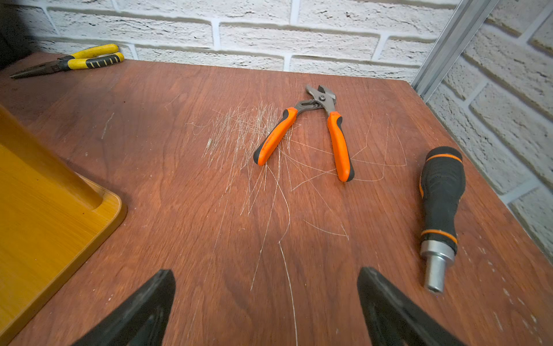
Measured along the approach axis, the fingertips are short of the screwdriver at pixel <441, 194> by 10.1 centimeters.
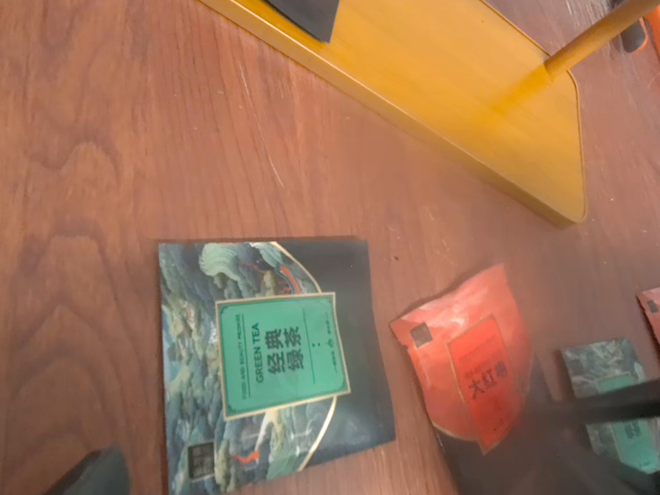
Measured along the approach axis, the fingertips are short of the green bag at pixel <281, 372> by 6.0 centimeters.
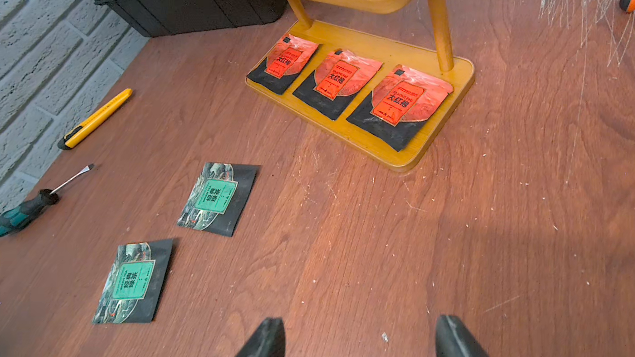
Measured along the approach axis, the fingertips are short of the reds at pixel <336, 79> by 30.8 centimeters.
